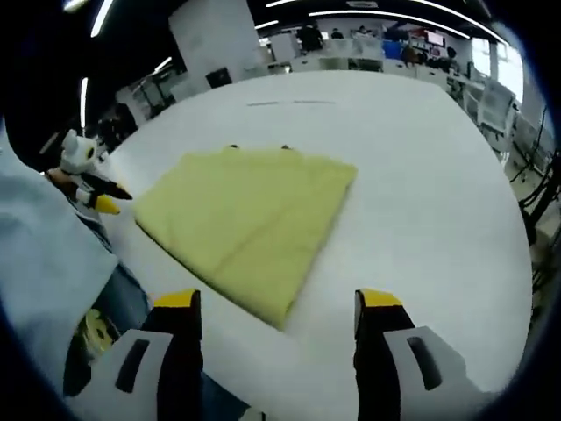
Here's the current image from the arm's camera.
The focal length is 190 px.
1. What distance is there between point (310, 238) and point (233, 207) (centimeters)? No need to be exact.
11 centimeters
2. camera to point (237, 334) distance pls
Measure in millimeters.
134 millimeters
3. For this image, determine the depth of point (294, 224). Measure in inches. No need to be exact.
8 inches
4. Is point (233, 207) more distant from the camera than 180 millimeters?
yes
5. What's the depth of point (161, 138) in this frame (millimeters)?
641 millimeters
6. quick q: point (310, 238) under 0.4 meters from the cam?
yes
